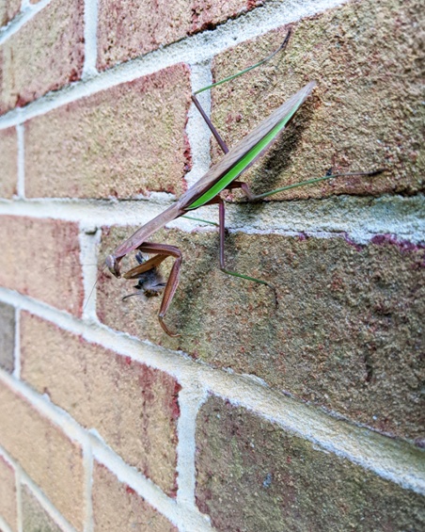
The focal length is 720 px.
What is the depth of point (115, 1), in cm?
32.4
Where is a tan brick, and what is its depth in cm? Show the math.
Pixel: (105, 389)
Edge pixels: (21, 325), (175, 453)
Size in the image = √((175 − 21)² + (453 − 325)²) = 200 px
Physical size ≈ 9.5 cm
Distance = focal length × physical size ÷ size in the image = 720 × 9.5 ÷ 200 = 34.2 cm
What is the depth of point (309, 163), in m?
0.250
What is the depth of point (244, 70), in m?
0.268
